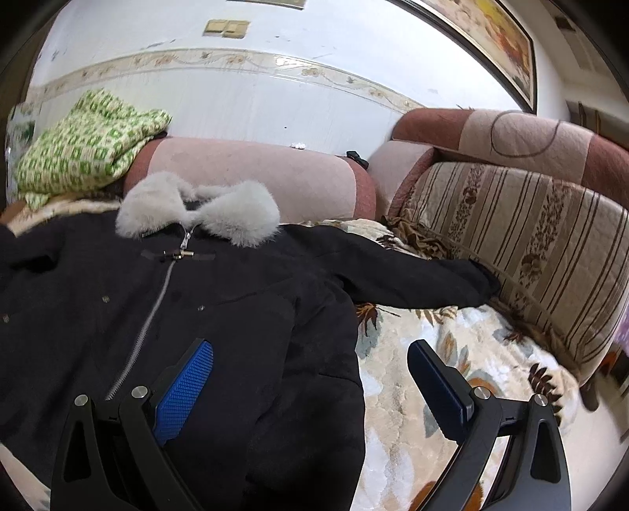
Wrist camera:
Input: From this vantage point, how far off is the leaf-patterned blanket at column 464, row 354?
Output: 26.8 cm
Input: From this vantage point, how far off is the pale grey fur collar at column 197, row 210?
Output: 41.8 cm
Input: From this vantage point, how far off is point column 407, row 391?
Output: 20.5 cm
